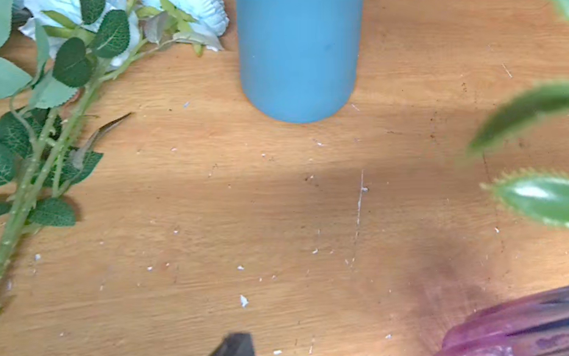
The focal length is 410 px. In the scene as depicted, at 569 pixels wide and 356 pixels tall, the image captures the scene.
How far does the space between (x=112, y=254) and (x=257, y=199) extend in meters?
0.092

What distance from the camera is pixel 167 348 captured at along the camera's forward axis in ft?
0.948

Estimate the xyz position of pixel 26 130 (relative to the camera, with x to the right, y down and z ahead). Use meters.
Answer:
(-0.170, -0.035, 0.351)

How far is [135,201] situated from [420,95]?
0.808 feet

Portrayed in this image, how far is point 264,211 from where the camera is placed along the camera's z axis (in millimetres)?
325

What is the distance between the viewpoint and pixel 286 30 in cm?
28.0

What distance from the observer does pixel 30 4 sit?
34.7 cm

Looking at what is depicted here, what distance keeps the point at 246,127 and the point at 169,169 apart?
2.45 inches

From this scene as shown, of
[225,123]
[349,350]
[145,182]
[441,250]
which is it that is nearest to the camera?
[349,350]

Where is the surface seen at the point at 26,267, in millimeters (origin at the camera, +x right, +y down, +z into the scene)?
(-147, 46, 316)

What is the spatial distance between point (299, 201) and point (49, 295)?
0.153 metres

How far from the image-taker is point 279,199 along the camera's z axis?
330mm

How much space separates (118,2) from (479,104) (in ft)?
1.057

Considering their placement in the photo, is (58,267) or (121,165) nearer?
(58,267)

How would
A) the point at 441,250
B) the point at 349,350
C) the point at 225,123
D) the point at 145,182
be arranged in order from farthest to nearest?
the point at 225,123 > the point at 145,182 > the point at 441,250 > the point at 349,350

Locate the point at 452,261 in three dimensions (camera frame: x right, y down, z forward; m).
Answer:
(0.128, 0.062, 0.303)

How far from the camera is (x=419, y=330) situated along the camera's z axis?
28.3cm

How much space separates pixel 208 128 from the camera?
1.178 feet

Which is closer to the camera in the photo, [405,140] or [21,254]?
[21,254]

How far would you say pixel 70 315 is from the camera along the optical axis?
30.1 cm

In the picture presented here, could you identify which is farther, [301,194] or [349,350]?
[301,194]

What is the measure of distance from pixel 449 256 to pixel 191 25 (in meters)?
0.274

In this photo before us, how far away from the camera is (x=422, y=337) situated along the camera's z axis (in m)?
0.281
